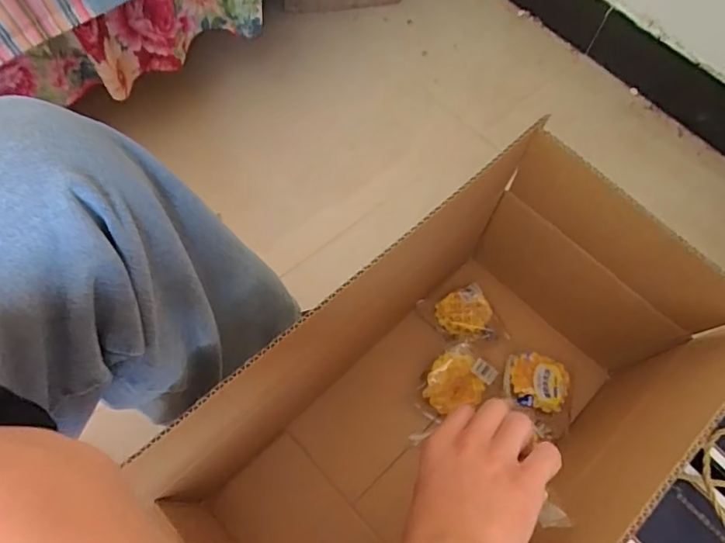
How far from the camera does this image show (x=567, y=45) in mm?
989

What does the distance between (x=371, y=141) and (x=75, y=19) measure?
2.011 feet

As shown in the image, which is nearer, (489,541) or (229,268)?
(489,541)

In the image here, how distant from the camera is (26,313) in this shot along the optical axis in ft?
0.815

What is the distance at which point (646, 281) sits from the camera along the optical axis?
548mm

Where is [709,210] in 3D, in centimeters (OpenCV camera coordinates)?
(59.9, -10.5, 88.7)

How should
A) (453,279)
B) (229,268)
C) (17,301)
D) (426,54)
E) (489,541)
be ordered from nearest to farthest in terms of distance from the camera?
(17,301) → (489,541) → (229,268) → (453,279) → (426,54)

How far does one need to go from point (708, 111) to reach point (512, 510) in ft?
2.864

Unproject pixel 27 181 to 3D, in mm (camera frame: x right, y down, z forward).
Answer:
(-152, -41, 233)

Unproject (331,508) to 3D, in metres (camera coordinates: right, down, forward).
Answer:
(-0.036, 0.281, 0.608)

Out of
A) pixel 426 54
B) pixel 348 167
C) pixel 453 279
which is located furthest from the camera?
pixel 348 167

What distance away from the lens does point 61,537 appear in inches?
5.60

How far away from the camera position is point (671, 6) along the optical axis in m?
0.883

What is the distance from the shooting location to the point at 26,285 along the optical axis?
0.796ft

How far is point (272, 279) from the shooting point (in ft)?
1.696

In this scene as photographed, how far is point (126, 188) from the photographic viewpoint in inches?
11.30

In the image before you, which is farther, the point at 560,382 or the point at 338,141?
the point at 338,141

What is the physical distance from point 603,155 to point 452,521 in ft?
2.744

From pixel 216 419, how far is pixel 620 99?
2.985ft

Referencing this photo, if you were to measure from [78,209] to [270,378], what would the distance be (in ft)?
0.839

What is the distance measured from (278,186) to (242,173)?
0.084 meters

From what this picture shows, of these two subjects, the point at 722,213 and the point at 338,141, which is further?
the point at 338,141

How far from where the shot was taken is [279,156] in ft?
3.705
